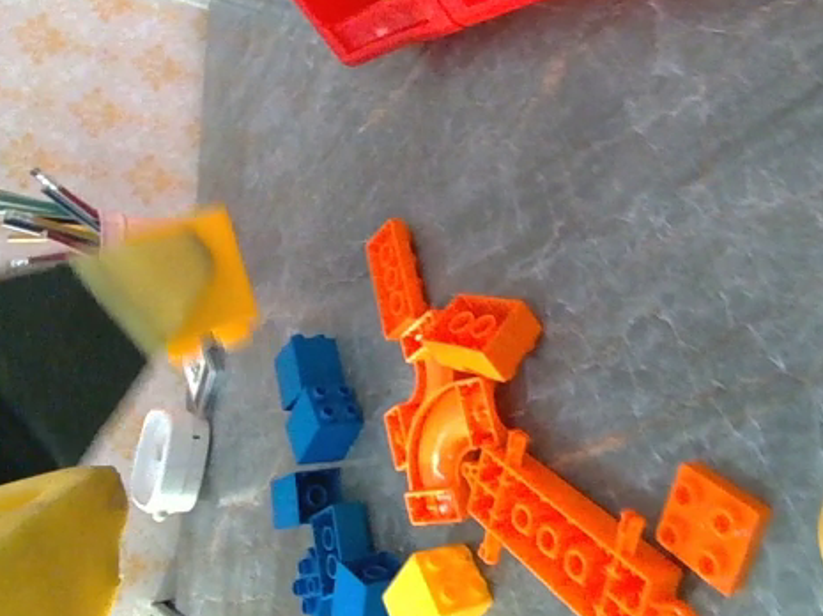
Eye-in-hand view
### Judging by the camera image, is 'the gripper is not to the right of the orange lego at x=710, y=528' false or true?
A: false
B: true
B

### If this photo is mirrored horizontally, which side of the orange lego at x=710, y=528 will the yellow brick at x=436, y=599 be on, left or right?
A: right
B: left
A

